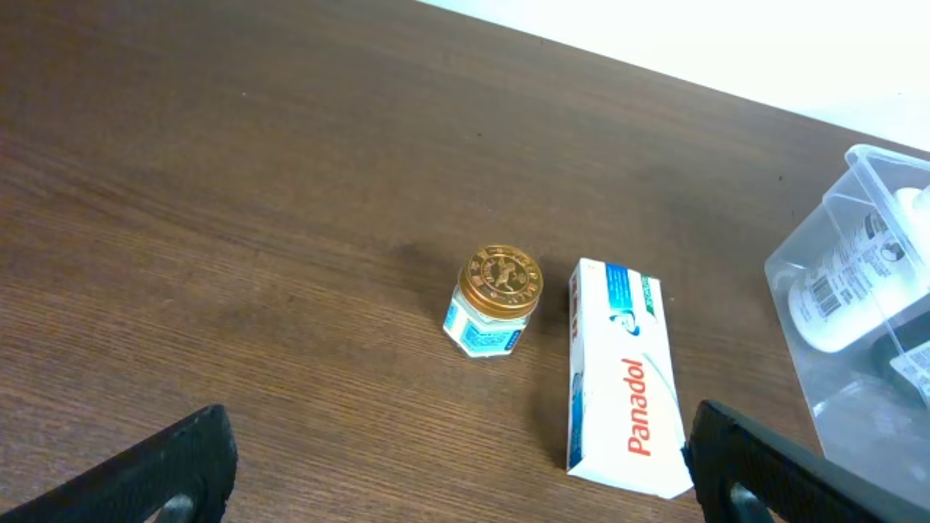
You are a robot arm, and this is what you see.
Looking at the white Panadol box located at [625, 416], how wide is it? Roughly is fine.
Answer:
~0.05 m
